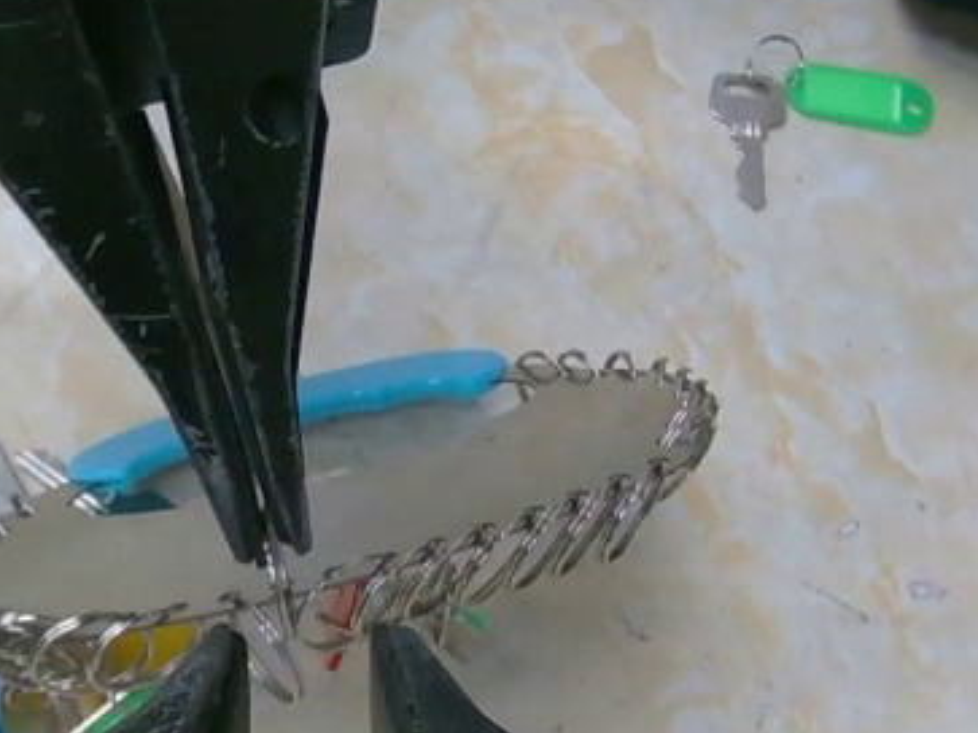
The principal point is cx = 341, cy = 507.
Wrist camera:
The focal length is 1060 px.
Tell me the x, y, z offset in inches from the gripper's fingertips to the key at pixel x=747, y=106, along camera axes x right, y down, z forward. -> (5.3, -5.9, 7.6)
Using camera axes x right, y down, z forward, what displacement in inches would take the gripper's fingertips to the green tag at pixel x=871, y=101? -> (6.9, -6.0, 7.5)
